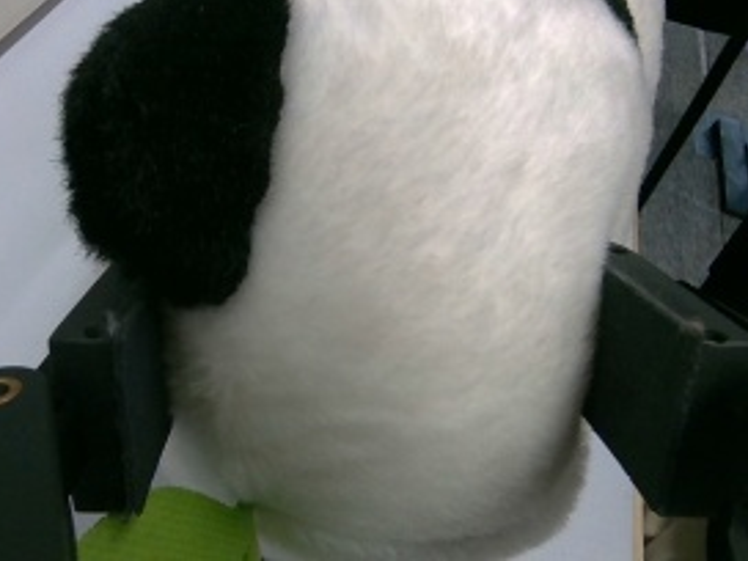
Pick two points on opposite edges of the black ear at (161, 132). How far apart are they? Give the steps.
True size ≈ 2.2 cm
Opposite edges: (65, 125), (270, 140)
Apparent size = √((270 - 65)² + (140 - 125)²) = 206 px
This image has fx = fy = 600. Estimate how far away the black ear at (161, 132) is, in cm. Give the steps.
Distance = focal length × true size / apparent size = 600 × 2.2 / 206 = 6.4 cm
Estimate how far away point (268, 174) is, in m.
0.06
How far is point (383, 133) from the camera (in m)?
0.06
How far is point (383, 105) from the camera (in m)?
0.06
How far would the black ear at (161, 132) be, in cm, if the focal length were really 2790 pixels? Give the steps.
Distance = focal length × true size / apparent size = 2790 × 2.2 / 206 = 29.8 cm
